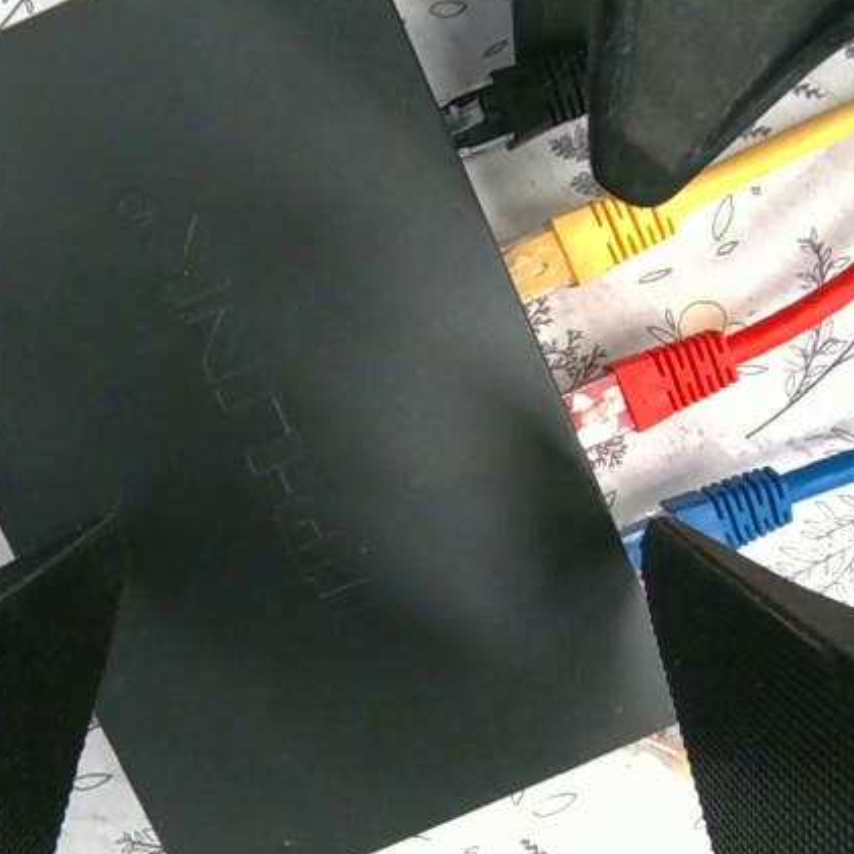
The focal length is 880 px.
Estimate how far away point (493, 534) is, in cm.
15.4
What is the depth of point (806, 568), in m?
0.18
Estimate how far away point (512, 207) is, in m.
0.17
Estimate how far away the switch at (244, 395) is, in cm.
15.3
